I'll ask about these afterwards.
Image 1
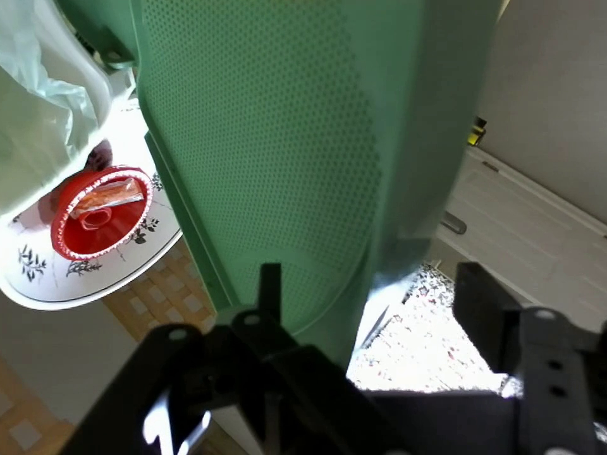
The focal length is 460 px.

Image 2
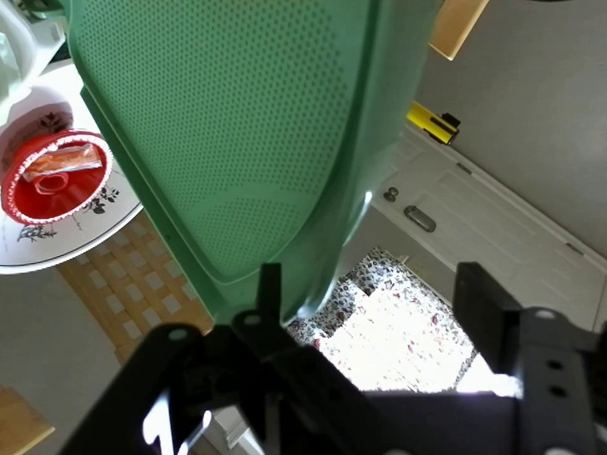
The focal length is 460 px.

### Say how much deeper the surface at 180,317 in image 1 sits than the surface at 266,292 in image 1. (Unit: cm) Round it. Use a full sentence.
Depth-wise, the surface at 180,317 in image 1 exceeds the surface at 266,292 in image 1 by 90 centimeters.

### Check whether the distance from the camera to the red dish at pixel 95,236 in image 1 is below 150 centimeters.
Yes.

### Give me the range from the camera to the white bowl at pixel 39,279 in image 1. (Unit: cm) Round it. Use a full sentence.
The white bowl at pixel 39,279 in image 1 appears at a camera distance of 59 centimeters.

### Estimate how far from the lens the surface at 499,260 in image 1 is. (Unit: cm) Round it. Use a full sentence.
The surface at 499,260 in image 1 has a depth from the camera of 239 centimeters.

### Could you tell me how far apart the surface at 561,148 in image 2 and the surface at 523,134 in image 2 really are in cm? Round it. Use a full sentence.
Going straight from the surface at 561,148 in image 2 to the surface at 523,134 in image 2 covers 22 centimeters.

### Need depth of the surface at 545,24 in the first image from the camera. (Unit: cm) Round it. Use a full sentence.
The z-distance from the camera to the surface at 545,24 in the first image is 251 centimeters.

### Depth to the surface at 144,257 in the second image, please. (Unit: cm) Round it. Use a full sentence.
Measured from the camera, the surface at 144,257 in the second image is 108 centimeters away.

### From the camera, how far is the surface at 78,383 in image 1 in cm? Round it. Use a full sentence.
In camera coordinates, the surface at 78,383 in image 1 has a depth of 91 centimeters.

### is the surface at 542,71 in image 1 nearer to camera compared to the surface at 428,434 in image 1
No.

